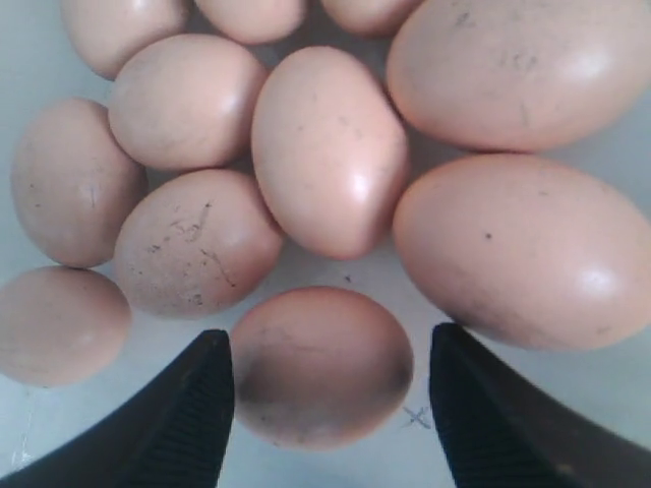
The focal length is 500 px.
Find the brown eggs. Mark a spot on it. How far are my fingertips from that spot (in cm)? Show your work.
Where the fingertips would meet: pixel (330, 364), depth ~ 12.0 cm
Brown eggs: pixel (319, 371), depth ~ 11.2 cm
Forward = object depth - fingertip depth = 11.2 - 12.0 = -0.8 cm
Right of the fingertips ~ -0.2 cm
Down from the fingertips ~ -0.1 cm
Distance = sqrt(forward**2 + right**2 + down**2) = sqrt((-0.8)**2 + (-0.2)**2 + (-0.1)**2) = 0.8 cm
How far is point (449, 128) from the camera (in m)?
0.11
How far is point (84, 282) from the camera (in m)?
0.17
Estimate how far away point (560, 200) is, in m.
0.10
